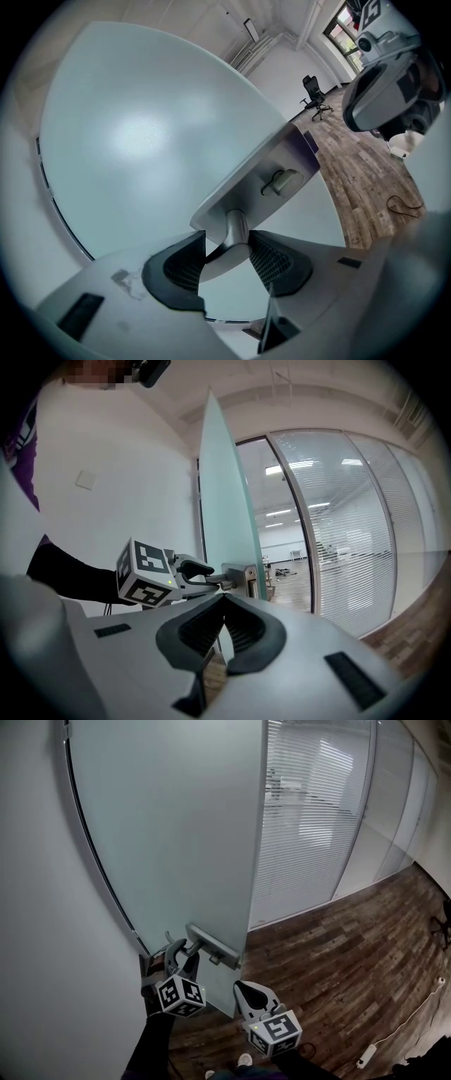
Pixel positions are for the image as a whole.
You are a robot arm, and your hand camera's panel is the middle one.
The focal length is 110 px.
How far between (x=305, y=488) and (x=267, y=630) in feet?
3.525

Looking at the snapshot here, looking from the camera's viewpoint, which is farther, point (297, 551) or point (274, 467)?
point (297, 551)

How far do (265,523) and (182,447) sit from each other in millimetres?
5265

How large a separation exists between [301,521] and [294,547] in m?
5.144

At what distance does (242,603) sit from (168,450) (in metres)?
1.263

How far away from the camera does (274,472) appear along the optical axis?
2.207 meters

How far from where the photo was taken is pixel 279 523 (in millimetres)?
5261

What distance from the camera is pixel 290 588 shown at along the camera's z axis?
267.3 centimetres

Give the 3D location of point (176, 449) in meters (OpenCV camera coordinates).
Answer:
(-0.526, -0.999, 0.889)

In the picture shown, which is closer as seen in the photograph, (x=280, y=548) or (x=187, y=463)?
(x=187, y=463)

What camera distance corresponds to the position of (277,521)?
530.6 centimetres

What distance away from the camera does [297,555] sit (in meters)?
4.797

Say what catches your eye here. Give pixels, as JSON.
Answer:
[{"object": "handle", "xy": [236, 574]}]

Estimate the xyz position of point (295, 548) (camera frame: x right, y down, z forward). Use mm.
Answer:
(3587, 426, 4895)

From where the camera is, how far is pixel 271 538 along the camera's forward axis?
5339 mm

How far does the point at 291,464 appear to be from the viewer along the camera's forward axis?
78.5cm

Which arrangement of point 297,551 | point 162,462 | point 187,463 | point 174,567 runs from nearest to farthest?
point 174,567, point 162,462, point 187,463, point 297,551

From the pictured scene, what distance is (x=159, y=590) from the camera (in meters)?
0.119
